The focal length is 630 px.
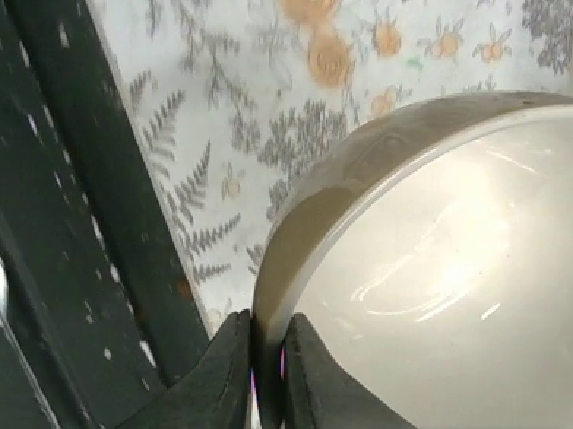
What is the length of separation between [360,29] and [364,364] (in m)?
0.236

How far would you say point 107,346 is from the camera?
32.7cm

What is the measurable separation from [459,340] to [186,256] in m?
0.184

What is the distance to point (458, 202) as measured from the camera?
180 mm

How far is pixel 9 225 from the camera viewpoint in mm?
302

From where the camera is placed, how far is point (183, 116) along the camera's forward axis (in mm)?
331

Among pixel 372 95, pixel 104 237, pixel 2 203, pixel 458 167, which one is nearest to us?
pixel 458 167

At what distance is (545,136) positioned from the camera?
0.163m

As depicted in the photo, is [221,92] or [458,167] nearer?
[458,167]

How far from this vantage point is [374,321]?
0.611 ft

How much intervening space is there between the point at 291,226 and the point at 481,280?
0.263 ft

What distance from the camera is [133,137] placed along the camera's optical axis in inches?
12.83

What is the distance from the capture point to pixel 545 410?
7.19 inches

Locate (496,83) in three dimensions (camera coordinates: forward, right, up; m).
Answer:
(0.410, 0.133, 0.083)

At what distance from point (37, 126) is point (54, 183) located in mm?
28

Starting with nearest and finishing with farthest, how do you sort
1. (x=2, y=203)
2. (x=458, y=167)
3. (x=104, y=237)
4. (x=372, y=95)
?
1. (x=458, y=167)
2. (x=2, y=203)
3. (x=104, y=237)
4. (x=372, y=95)

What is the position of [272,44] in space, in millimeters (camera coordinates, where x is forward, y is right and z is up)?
(346, -8, 91)

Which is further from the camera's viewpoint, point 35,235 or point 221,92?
point 221,92

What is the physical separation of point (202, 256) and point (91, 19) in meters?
0.132

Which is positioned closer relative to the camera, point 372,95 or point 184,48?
point 184,48

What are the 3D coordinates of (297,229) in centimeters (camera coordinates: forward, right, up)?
(13.4, 0.2, -0.3)

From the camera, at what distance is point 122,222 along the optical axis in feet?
1.071
